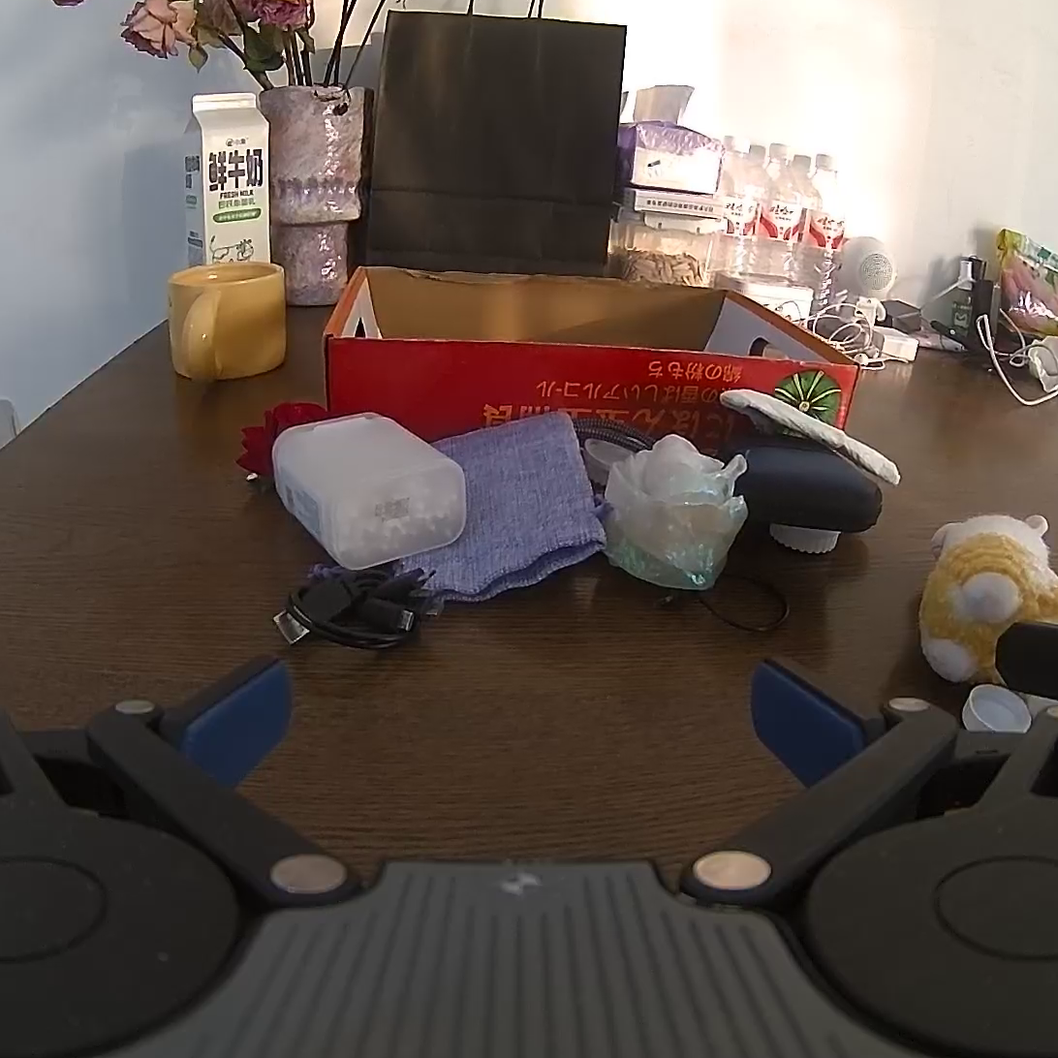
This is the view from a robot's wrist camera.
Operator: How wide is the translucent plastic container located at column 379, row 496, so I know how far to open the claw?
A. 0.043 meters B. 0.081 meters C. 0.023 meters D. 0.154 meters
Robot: B
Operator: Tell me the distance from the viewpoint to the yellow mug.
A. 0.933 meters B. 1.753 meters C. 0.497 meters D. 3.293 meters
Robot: C
